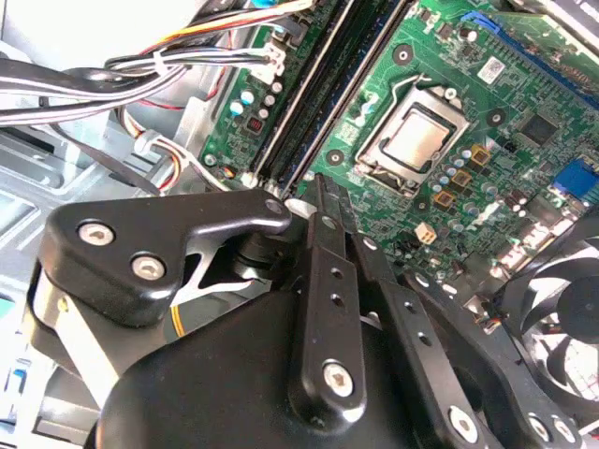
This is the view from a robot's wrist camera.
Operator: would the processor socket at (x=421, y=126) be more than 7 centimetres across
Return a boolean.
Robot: false
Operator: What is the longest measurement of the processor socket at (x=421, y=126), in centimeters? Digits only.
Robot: 6.5
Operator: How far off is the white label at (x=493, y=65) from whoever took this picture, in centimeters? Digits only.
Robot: 20.0
